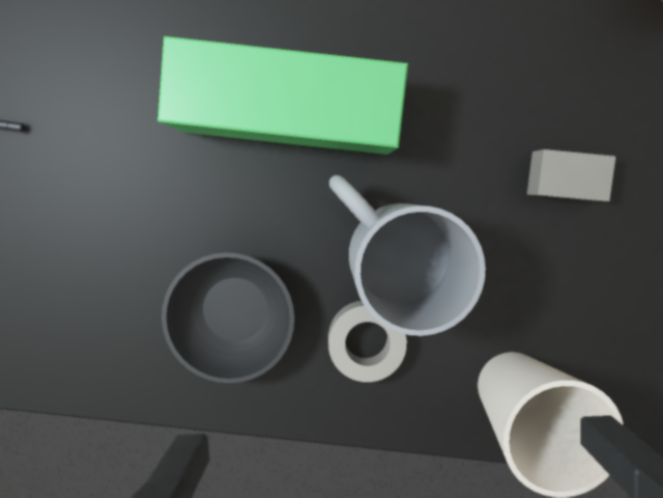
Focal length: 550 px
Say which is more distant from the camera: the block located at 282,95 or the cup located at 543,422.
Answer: The cup.
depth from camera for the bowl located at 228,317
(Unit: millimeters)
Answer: 398 mm.
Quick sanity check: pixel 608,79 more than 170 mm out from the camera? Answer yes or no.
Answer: Yes.
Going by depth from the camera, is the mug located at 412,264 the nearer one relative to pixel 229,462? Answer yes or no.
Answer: Yes.
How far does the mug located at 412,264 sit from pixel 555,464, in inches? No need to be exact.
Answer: 6 in.
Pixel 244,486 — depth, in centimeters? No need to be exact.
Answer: 133 cm.
